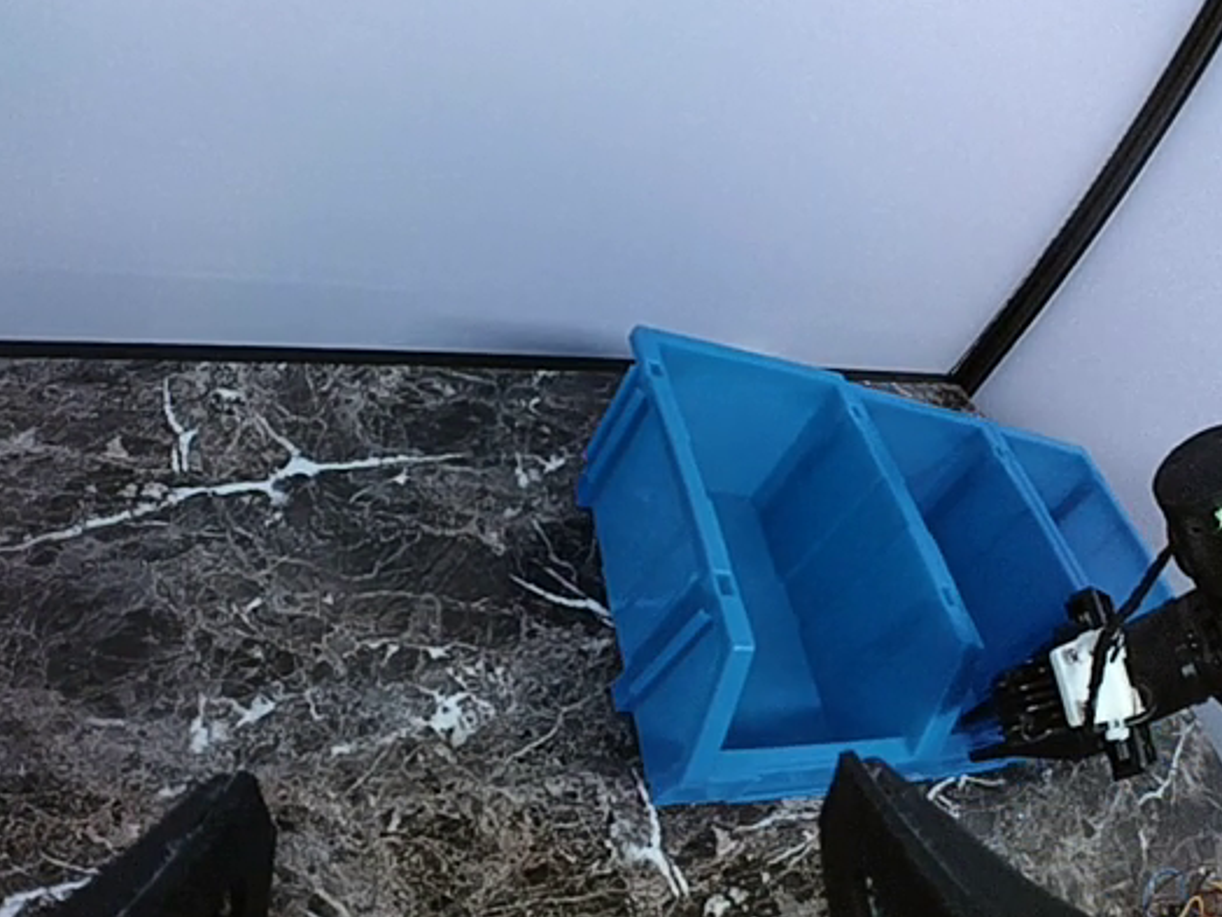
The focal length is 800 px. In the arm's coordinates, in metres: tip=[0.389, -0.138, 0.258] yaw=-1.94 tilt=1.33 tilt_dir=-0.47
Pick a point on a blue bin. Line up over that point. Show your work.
Blue bin: at (833, 554)
Going straight down, the gripper lands: below the image
Offset right in the image ≈ 0.256 m
Offset up in the image ≈ 0.250 m
Image right, in the arm's axes = (cos(yaw), sin(yaw)) = (cos(-1.94), sin(-1.94)) = (-0.361, -0.933)
Image up, in the arm's axes = (-sin(yaw), cos(yaw)) = (0.933, -0.361)
Move = offset right × image right + offset up × image up = 0.256 × (-0.361, -0.933) + 0.250 × (0.933, -0.361) = (0.141, -0.329) m
Goal = tip + move = (0.389, -0.138) + (0.141, -0.329) = (0.530, -0.467) m
Distance to move = √(0.141² + (-0.329)²) = 0.358 m
Already lined up (within 0.02 m)? 0.358 ≥ 0.02, so no
